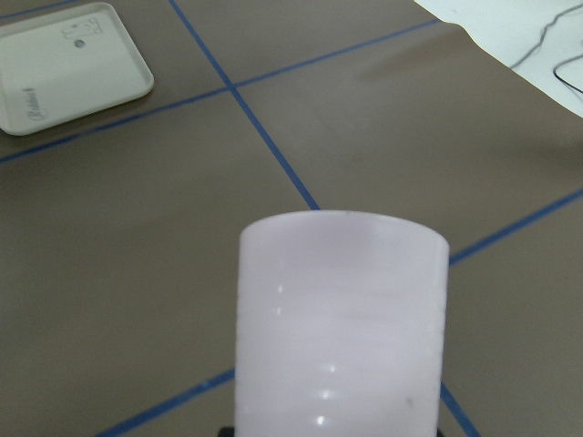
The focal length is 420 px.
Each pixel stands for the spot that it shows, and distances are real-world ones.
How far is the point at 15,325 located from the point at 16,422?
9.6cm

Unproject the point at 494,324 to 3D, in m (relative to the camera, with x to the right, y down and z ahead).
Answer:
(0.197, 0.105, 0.411)

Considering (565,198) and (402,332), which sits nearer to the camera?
(402,332)

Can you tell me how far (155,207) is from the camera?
0.504 metres

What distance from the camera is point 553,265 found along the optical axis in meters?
0.448

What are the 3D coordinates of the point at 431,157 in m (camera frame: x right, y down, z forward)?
(0.179, -0.078, 0.545)

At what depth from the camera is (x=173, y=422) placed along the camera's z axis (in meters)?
0.364

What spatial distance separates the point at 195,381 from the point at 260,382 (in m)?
0.290

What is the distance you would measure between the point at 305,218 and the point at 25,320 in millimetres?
414

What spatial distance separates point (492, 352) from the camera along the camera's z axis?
0.395 meters

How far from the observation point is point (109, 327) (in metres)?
0.416

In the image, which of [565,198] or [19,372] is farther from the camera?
[565,198]

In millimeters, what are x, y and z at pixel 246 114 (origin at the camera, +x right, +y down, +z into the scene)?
(-66, -147, 602)

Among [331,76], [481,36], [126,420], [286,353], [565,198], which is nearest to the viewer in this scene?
[286,353]

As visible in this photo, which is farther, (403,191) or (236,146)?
(236,146)

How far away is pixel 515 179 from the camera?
0.519 meters

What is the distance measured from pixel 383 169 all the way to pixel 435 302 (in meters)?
0.417

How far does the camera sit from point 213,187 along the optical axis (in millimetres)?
521

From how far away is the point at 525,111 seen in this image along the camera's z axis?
59.4 cm

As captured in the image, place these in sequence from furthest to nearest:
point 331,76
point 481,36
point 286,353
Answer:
point 481,36
point 331,76
point 286,353

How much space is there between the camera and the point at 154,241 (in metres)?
0.475

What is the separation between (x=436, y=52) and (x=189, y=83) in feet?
1.304

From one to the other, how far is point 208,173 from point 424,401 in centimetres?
45.1
